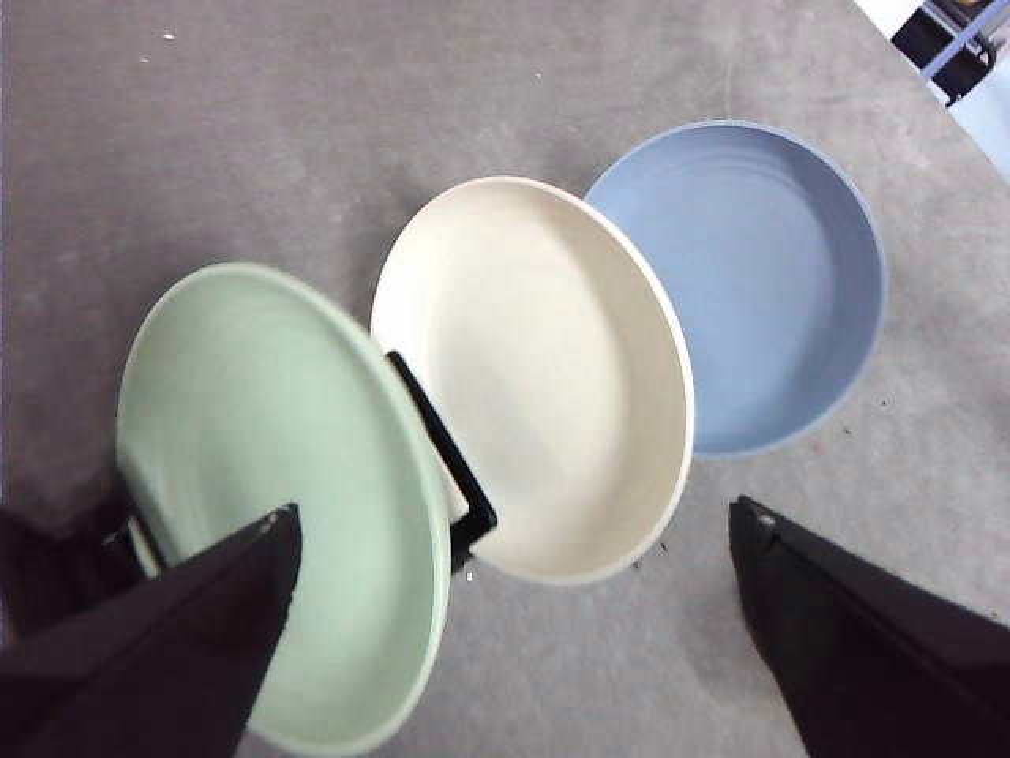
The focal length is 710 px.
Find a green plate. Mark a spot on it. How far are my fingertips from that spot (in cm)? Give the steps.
Where the fingertips would meet: at (516, 524), depth ≈ 13.3 cm
Green plate: at (340, 490), depth ≈ 29.8 cm
Forward = object depth - fingertip depth = 29.8 - 13.3 = 16.5 cm
Right of the fingertips ≈ -7.3 cm
Down from the fingertips ≈ 1.9 cm
Straight-line distance = √(forward² + right² + down²) = √(16.5² + (-7.3)² + 1.9²) = 18.1 cm
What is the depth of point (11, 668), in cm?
7.6
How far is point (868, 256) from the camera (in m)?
0.388
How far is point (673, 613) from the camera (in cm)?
44.4
